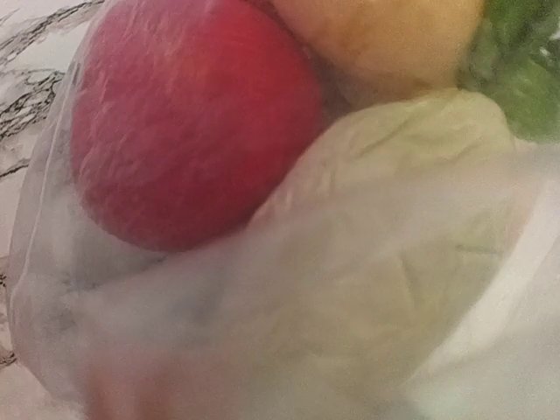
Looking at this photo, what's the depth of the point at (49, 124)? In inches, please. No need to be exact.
Roughly 4 in.
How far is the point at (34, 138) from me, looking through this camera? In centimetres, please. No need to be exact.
Somewhere near 10 cm.
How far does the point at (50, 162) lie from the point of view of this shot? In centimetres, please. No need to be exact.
10 cm from the camera.
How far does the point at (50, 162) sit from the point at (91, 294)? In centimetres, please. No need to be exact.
~6 cm
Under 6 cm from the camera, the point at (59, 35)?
nope
